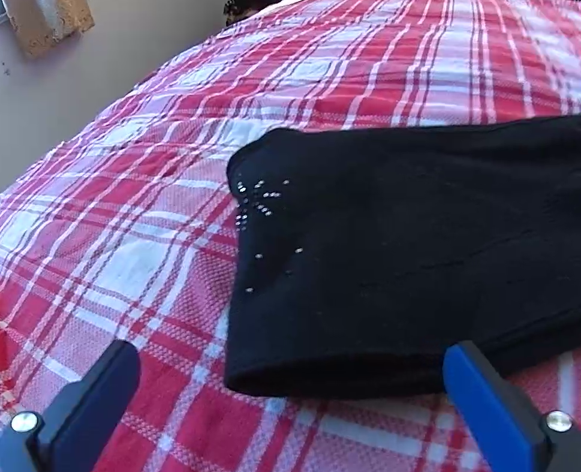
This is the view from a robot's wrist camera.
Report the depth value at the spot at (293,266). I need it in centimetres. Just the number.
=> 14.5
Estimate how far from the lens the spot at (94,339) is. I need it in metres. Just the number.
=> 0.185
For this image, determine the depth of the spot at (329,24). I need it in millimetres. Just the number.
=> 583
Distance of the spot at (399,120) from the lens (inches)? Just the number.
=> 11.5
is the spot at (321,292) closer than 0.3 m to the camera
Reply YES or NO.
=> YES
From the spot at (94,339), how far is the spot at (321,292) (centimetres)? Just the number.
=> 14.0
